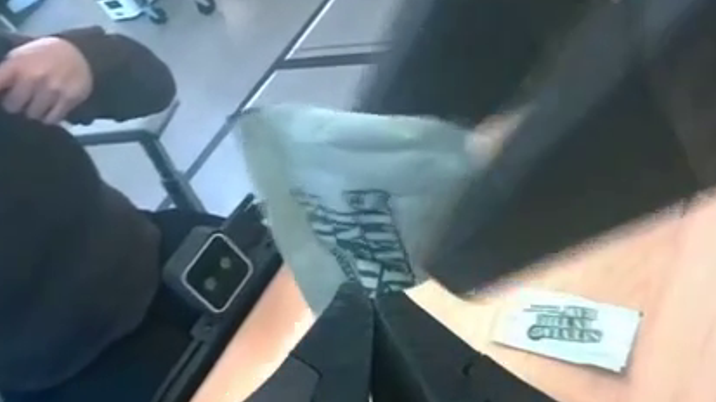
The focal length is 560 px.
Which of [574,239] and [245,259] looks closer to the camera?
[574,239]

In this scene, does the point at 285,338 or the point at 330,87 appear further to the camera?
the point at 330,87

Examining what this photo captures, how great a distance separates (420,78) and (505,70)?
0.021 meters

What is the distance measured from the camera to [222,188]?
228.0 centimetres

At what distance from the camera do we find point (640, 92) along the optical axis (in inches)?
3.10

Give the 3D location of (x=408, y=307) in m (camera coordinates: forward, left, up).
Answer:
(0.097, -0.008, -0.018)

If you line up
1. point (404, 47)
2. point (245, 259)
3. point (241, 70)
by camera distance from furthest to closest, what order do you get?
point (241, 70) → point (245, 259) → point (404, 47)

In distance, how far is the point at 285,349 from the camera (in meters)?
0.352

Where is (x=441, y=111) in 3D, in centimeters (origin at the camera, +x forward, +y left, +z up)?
(11.8, -1.7, 1.8)

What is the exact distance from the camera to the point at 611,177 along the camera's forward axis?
0.086 meters

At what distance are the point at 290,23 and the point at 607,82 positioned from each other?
319.1 centimetres

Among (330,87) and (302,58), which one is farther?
(302,58)

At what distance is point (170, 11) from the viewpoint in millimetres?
4239

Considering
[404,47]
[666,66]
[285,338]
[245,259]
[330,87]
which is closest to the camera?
[666,66]

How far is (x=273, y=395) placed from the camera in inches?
2.53

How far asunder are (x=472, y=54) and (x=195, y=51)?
368.9 cm

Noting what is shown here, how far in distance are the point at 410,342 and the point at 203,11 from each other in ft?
13.892

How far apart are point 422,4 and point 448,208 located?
42 mm

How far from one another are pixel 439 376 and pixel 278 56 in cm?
295.1

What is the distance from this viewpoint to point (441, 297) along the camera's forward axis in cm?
32.6

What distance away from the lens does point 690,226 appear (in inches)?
11.48

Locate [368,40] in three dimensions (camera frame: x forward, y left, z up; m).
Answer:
(2.553, -0.039, 0.709)

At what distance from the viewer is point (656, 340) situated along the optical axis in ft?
0.856
